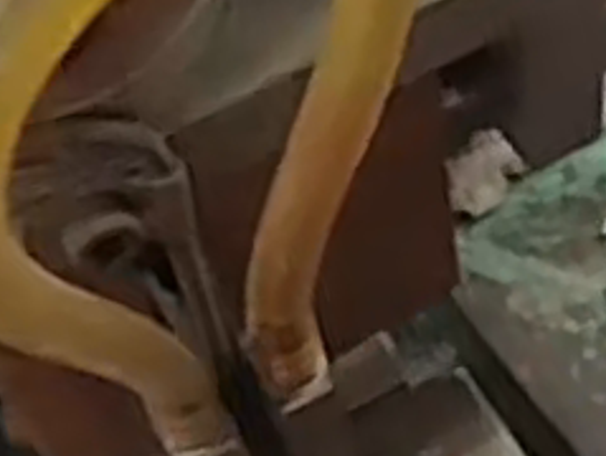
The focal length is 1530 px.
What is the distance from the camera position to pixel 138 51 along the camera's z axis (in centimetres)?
17.9

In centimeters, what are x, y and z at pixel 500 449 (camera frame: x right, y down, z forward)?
(3.6, 4.1, 27.9)

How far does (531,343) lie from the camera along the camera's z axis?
42.6 centimetres

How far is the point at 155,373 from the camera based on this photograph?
18.9cm

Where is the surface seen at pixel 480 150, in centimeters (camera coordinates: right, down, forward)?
(5.2, -2.3, 45.2)

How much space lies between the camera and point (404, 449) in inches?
11.10

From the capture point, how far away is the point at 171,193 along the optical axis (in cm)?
18.0

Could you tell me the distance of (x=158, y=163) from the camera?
176 millimetres

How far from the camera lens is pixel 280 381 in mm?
207

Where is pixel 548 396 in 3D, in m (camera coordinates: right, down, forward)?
(0.067, 0.046, 0.413)

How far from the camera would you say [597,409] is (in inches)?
16.30

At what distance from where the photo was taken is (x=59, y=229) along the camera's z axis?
0.585 feet
